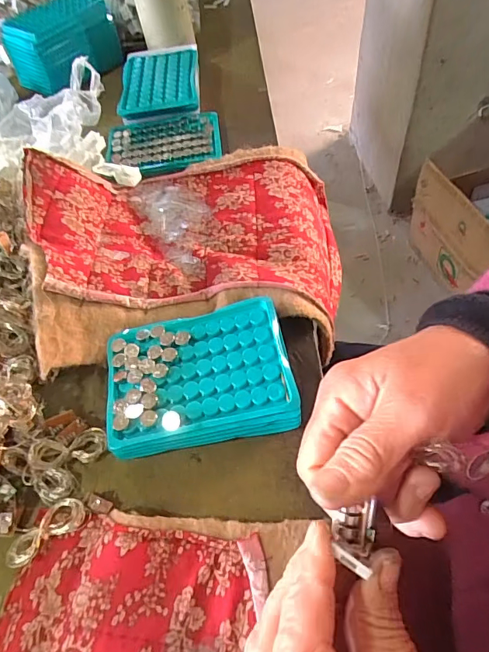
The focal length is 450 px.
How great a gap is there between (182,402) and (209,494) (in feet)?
0.213

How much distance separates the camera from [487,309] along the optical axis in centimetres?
23.0

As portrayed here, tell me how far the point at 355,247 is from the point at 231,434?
1.133 m

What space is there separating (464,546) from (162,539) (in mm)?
213

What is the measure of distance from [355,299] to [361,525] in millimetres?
1077

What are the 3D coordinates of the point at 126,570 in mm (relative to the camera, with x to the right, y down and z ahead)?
(-70, 144, 264)

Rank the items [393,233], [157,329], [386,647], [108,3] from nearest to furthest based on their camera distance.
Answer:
[386,647] < [157,329] < [108,3] < [393,233]

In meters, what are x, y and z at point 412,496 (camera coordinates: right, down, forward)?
(0.083, 0.084, 0.220)

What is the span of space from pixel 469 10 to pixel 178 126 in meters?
0.808

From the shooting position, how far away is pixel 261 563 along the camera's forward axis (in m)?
0.263

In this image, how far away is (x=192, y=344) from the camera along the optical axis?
338 millimetres

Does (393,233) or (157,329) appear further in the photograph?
(393,233)

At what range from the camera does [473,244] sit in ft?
3.217

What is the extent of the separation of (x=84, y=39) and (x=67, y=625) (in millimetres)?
684

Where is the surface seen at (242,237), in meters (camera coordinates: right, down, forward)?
(-0.002, -0.084, 0.422)

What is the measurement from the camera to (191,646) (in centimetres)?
24.7

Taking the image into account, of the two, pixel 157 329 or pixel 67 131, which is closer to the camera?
pixel 157 329

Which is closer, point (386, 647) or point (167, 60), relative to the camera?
point (386, 647)

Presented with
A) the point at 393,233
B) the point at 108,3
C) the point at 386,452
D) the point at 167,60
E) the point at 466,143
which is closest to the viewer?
the point at 386,452

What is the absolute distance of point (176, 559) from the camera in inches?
10.71

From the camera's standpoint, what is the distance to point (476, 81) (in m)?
1.055

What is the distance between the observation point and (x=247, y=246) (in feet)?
1.361

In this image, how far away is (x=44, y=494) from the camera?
12.08 inches
